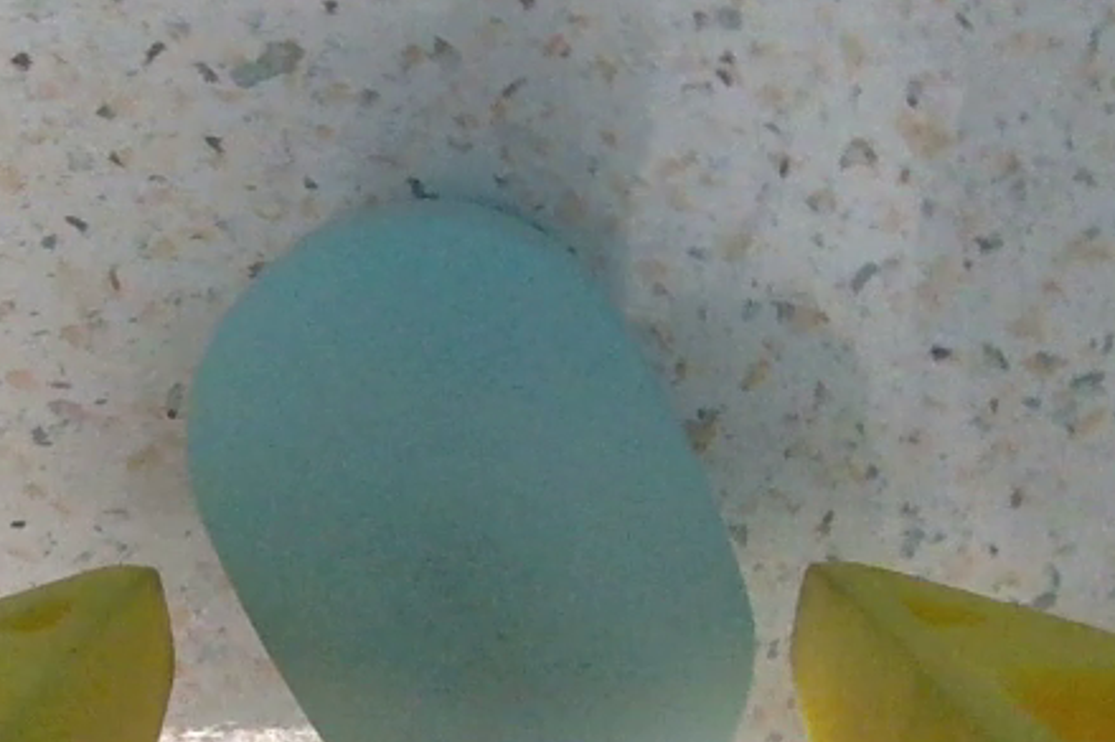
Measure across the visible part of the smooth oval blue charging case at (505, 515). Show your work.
Physical size ≈ 3.9 cm
Edges: (262, 637), (680, 428)
Size in the image = √((680 − 262)² + (637 − 428)²) = 467 px
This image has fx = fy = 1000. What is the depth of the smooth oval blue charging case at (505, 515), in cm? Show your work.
Distance from the camera = focal length × physical size / size in the image = 1000 × 3.9 / 467 = 8.4 cm
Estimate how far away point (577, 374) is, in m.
0.082
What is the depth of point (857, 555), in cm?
10.7
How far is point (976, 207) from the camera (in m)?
0.101
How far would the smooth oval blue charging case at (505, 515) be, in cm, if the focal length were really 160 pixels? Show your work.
Distance from the camera = focal length × physical size / size in the image = 160 × 3.9 / 467 = 1.3 cm
